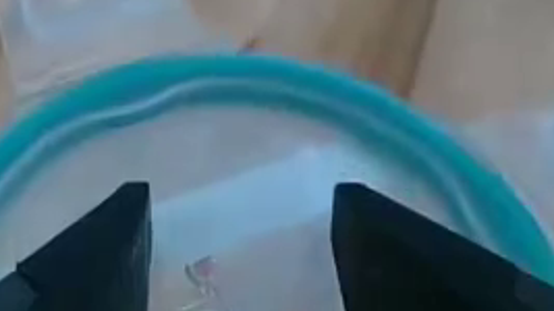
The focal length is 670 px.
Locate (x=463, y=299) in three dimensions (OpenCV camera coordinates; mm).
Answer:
(18, 14, 72)

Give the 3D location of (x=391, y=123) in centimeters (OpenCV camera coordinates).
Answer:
(2.3, -0.7, 14.3)

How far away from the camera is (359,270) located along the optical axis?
0.098 metres

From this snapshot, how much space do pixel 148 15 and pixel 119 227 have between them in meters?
0.187

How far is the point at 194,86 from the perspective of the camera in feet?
0.478

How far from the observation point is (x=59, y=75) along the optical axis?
0.239 meters

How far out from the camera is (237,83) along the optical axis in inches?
5.79

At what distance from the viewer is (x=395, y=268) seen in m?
0.086

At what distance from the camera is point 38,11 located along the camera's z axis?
256mm

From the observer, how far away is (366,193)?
10.4 centimetres

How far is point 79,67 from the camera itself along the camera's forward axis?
0.241m

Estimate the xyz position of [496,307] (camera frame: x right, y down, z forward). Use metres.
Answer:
(0.021, 0.015, 0.070)

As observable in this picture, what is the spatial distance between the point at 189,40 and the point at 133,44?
0.072 ft

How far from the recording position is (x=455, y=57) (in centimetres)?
27.6
